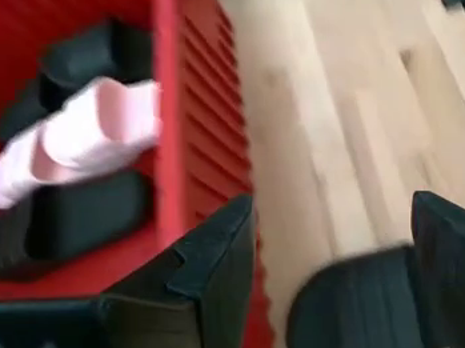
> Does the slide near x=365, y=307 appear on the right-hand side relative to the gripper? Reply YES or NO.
YES
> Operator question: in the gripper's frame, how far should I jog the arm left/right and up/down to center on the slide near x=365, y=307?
1.9 in to the right, then 8.3 in down
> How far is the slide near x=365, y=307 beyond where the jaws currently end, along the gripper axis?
about 7.8 in
